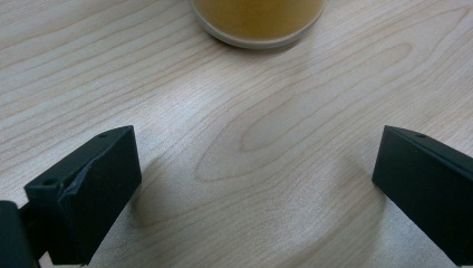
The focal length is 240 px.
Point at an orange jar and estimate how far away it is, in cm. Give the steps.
Position in the image: (257, 18)
Opposite edges: (202, 24), (310, 24)
Span in pixels = 310 - 202 = 108 px
True span ≈ 7.2 cm
Distance from the camera = focal length * true span / span in pixels = 240 * 7.2 / 108 = 16.0 cm
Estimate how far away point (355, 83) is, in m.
0.150
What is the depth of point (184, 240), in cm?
11.0
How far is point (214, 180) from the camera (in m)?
0.122
